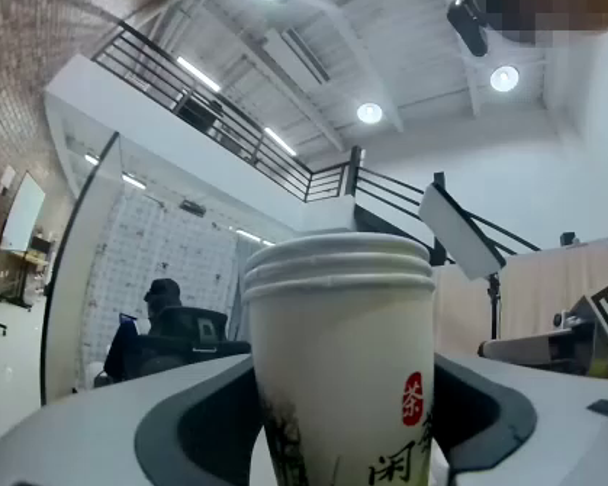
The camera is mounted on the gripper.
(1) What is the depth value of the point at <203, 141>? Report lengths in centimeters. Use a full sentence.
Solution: From the lens, the point at <203, 141> is about 252.4cm away.
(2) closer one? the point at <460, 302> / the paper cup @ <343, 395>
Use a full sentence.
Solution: Between the point at <460, 302> and the paper cup @ <343, 395>, the lens is nearest to the paper cup @ <343, 395>.
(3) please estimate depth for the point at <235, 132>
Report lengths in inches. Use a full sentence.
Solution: The z-distance from the camera to the point at <235, 132> is 114.7in.
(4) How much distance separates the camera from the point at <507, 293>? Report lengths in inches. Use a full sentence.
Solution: The point at <507, 293> has a depth from the camera of 50.4in.
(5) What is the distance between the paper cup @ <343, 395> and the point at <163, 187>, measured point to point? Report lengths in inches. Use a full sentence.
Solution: The Euclidean distance from the paper cup @ <343, 395> to the point at <163, 187> measures 124.1in.
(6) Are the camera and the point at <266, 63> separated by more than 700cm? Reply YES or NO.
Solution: NO
